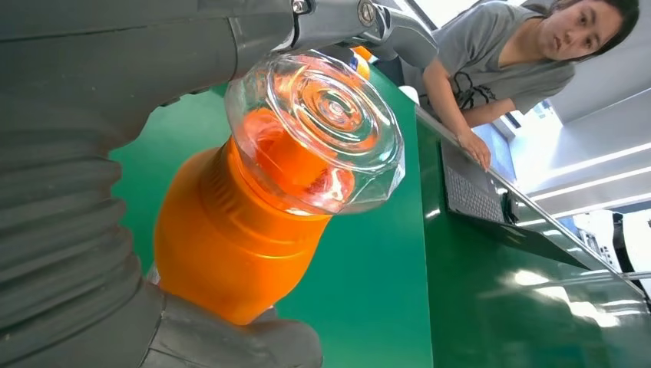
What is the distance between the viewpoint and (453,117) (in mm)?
1040

